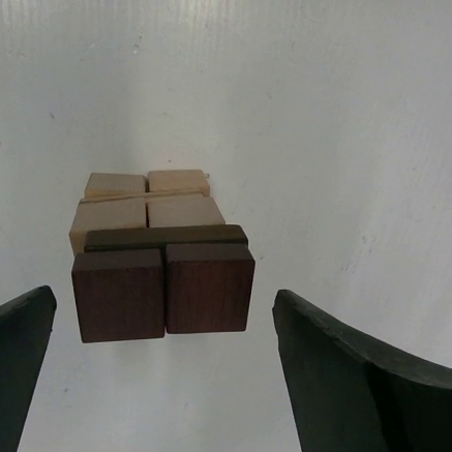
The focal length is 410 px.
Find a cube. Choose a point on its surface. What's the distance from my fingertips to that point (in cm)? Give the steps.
Where the fingertips would meet: pixel (162, 296), depth ~ 14.9 cm
Cube: pixel (119, 284), depth ~ 13.5 cm
Ahead = object depth - fingertip depth = 13.5 - 14.9 = -1.4 cm
Right of the fingertips ~ -1.4 cm
Down from the fingertips ~ -0.6 cm
Straight-line distance = sqrt(ahead**2 + right**2 + down**2) = sqrt((-1.4)**2 + (-1.4)**2 + (-0.6)**2) = 2.1 cm
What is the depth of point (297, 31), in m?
0.20
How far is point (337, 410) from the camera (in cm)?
9.0
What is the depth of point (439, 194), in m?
0.25
